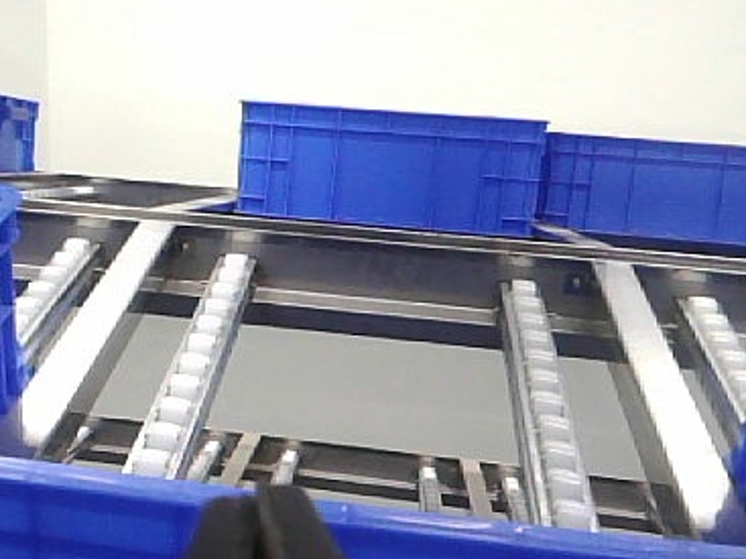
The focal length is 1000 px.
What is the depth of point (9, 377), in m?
0.749
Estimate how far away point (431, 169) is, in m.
1.424
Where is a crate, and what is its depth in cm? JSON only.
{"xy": [444, 173], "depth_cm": 142.3}
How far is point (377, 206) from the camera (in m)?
1.447
